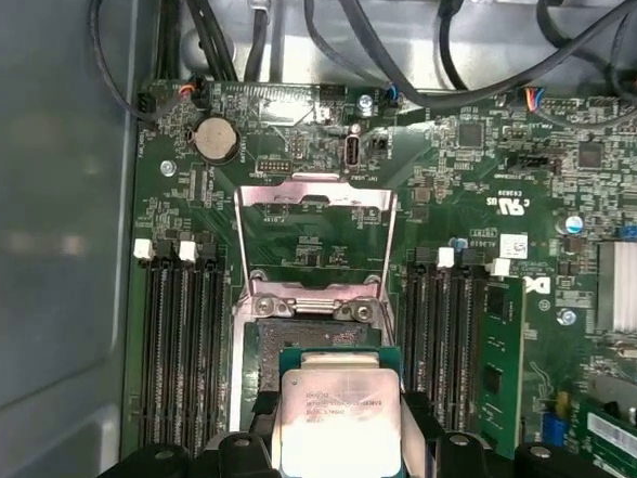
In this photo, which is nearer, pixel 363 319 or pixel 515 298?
pixel 515 298

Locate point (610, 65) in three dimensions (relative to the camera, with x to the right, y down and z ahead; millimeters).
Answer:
(138, -82, 202)

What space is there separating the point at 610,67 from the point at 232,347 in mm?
222

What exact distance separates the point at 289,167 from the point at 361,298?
71 millimetres

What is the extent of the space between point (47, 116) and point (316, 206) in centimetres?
11.3

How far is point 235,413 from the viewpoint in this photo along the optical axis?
202mm

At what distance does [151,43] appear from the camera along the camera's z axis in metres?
0.221

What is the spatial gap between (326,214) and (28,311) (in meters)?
0.125

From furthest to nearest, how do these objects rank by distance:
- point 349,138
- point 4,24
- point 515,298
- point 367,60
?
point 367,60
point 349,138
point 515,298
point 4,24

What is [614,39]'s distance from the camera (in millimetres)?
200

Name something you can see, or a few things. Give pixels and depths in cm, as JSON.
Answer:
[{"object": "cpu cover", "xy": [347, 194], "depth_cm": 20.3}]

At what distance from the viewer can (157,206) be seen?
0.208 m

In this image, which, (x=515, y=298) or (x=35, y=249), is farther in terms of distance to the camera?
(x=515, y=298)

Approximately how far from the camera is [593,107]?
0.208 m

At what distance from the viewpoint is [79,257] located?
0.558 feet

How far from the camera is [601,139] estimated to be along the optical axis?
20.7cm

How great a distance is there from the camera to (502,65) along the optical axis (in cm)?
22.3

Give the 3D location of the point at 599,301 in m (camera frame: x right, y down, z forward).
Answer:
(0.133, 0.030, 0.202)
